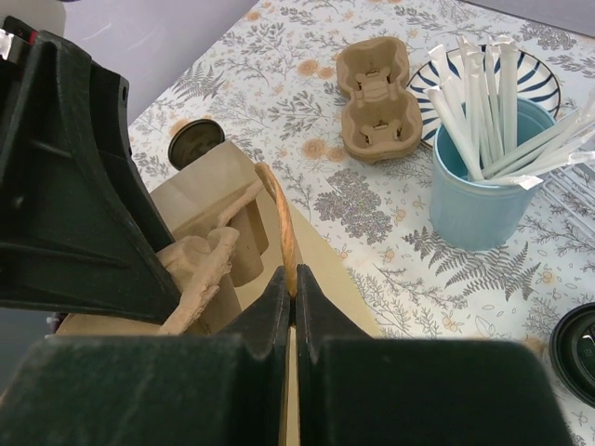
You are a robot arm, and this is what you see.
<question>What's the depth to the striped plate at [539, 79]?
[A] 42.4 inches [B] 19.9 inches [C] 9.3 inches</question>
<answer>B</answer>
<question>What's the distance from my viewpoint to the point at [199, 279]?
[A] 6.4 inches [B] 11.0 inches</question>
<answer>A</answer>
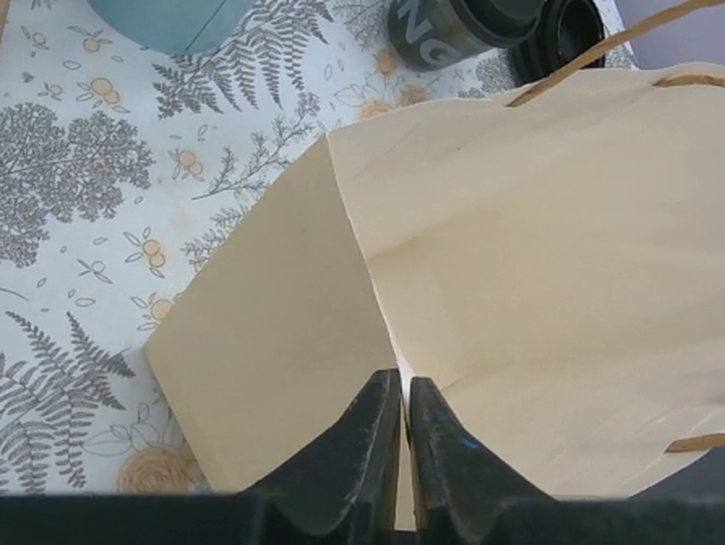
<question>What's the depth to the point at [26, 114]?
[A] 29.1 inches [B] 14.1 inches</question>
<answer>B</answer>
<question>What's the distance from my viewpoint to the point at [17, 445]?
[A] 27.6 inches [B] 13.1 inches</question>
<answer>B</answer>
